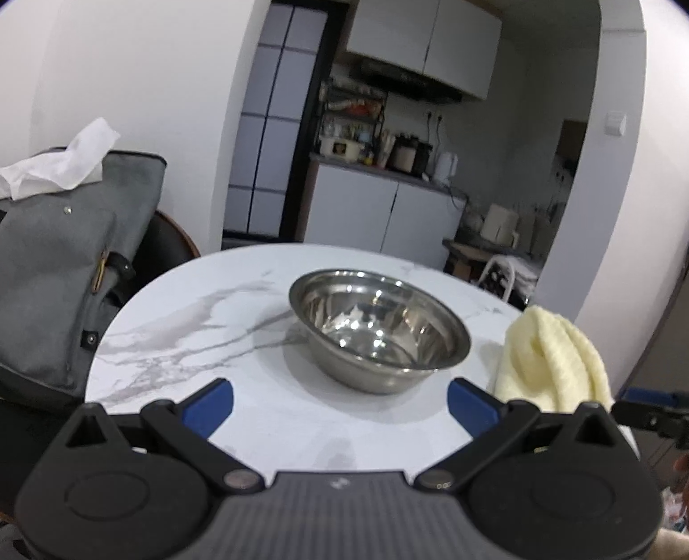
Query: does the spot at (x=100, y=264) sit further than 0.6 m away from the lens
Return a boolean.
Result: False
